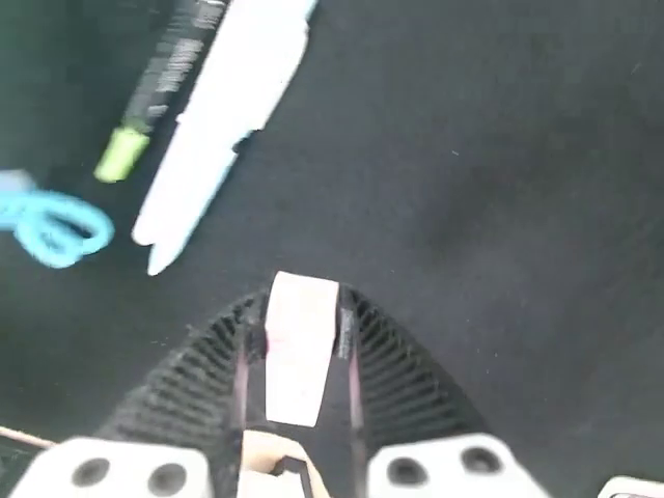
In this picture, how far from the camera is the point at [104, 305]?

24.7 cm

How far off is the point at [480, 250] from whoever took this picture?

22.9 cm

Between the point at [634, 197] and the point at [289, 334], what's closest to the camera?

the point at [289, 334]

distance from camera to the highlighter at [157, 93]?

20.2 cm

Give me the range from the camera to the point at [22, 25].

19.8 cm

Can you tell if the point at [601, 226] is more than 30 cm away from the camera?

no

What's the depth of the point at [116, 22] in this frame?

19.6 cm

